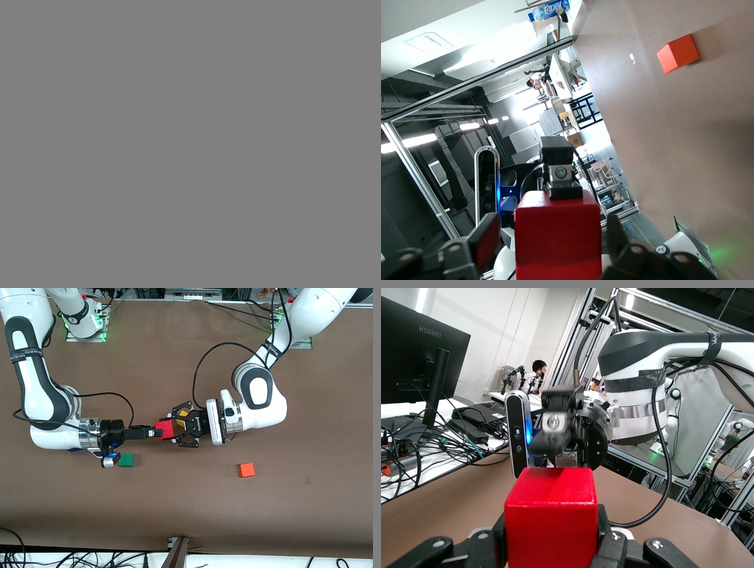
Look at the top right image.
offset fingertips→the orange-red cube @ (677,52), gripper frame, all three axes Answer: Right 22.0 centimetres, up 19.5 centimetres, forward 28.4 centimetres.
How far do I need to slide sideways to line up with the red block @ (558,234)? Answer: Right 0.3 centimetres.
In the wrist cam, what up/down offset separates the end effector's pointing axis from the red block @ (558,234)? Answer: Down 0.6 centimetres.
